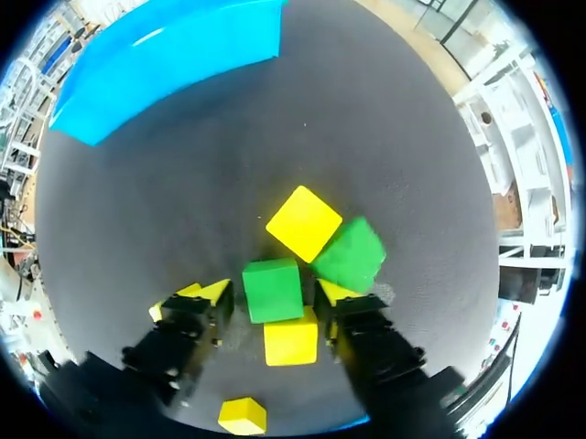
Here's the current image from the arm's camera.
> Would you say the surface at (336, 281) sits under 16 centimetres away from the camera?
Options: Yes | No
Yes
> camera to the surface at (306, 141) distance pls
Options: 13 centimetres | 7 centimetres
13 centimetres
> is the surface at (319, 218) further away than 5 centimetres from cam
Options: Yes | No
Yes
